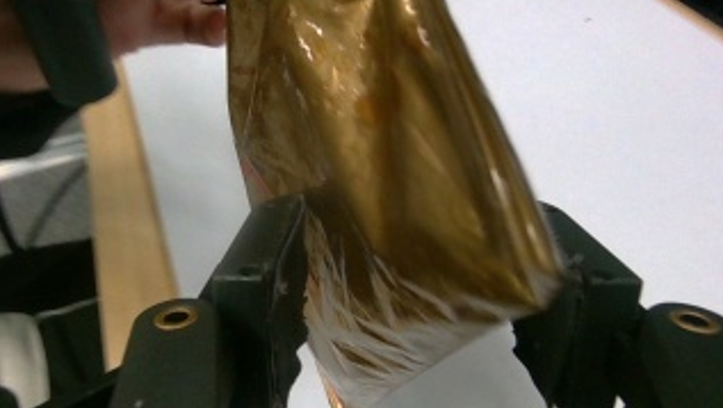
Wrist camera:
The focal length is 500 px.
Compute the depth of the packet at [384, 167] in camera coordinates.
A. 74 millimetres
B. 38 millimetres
A
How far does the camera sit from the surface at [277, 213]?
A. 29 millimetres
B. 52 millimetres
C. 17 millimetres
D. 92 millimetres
D
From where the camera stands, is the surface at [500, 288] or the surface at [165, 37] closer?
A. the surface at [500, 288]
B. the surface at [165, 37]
A
